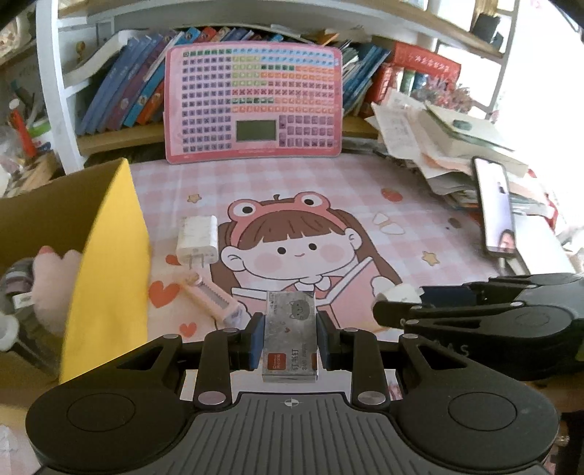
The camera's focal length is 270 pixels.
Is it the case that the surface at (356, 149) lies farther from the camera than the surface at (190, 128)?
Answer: Yes.
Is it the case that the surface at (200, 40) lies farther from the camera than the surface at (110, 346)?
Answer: Yes.
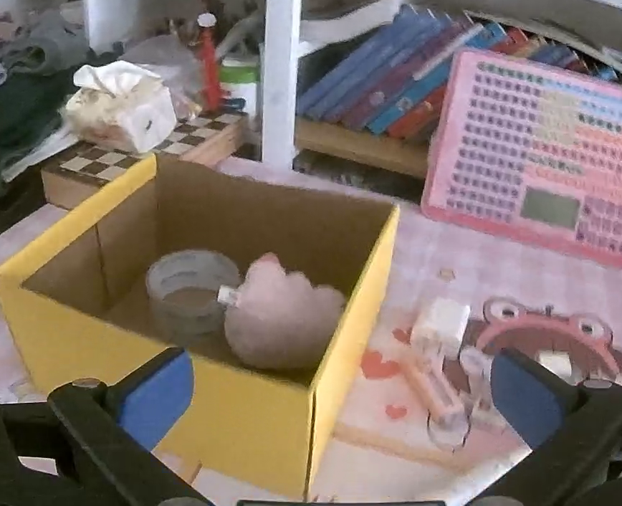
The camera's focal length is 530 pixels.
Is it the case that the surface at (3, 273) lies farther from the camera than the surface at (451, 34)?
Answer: No.
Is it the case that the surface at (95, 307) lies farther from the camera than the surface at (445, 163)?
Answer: No.
